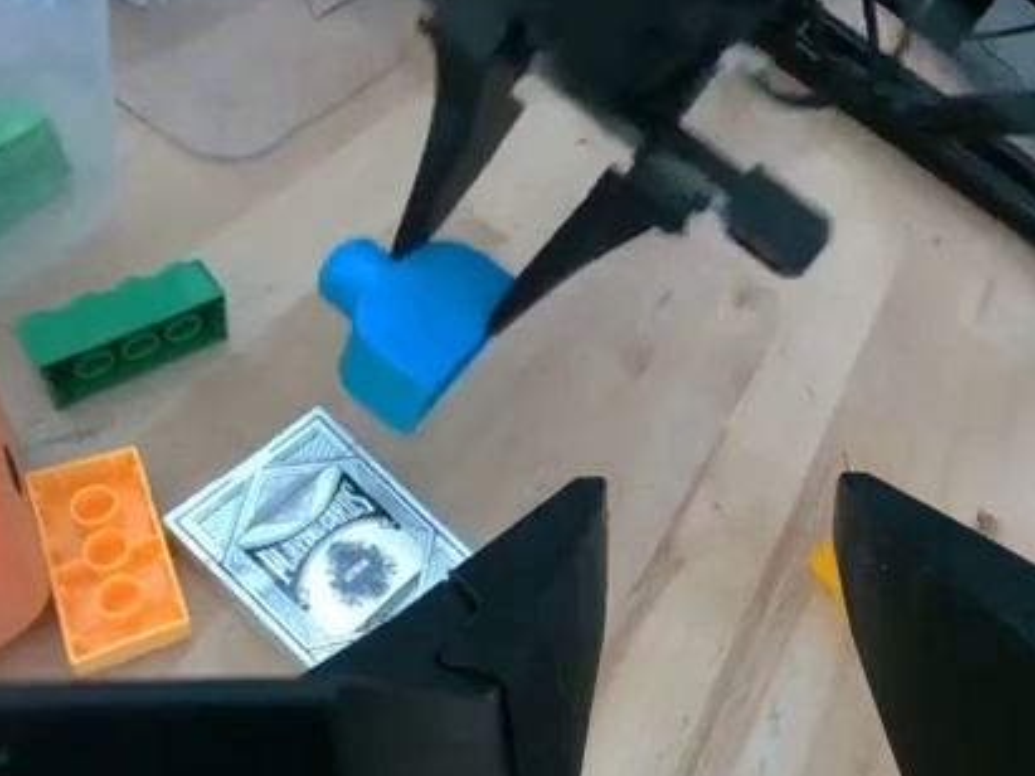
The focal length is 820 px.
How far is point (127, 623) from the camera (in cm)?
24.6
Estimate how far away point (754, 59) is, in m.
0.582
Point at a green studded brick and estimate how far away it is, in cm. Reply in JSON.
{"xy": [129, 323], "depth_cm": 28.6}
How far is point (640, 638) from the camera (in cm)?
32.6
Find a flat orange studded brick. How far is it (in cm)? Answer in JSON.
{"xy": [96, 550], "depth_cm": 25.3}
